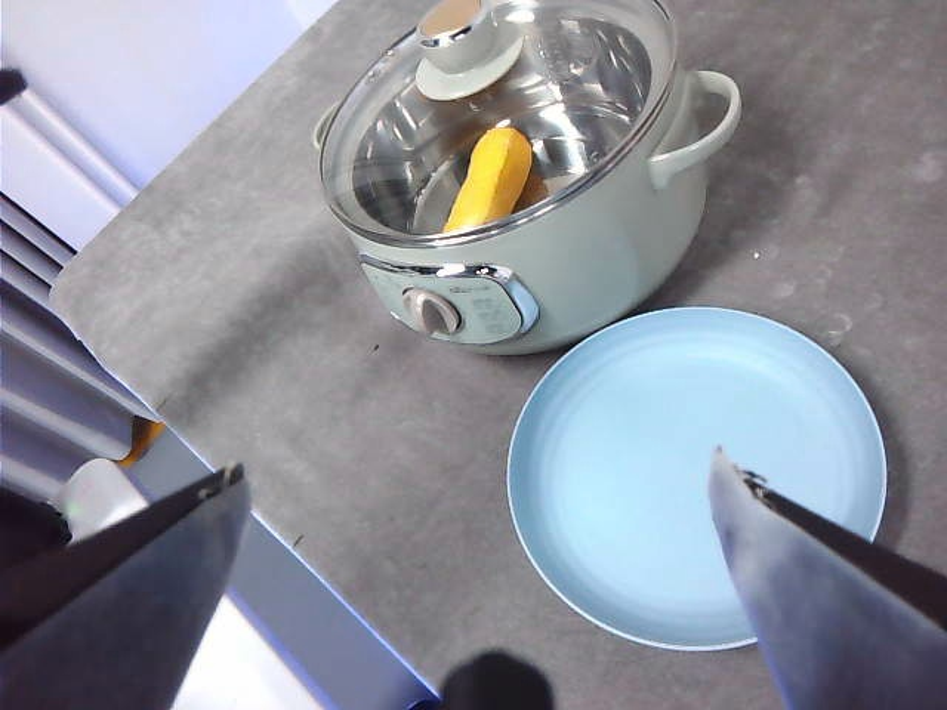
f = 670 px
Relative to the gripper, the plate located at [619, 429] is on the right.
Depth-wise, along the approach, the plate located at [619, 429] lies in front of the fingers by 25 centimetres.
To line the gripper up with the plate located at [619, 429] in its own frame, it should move 8 centimetres right and 12 centimetres down.
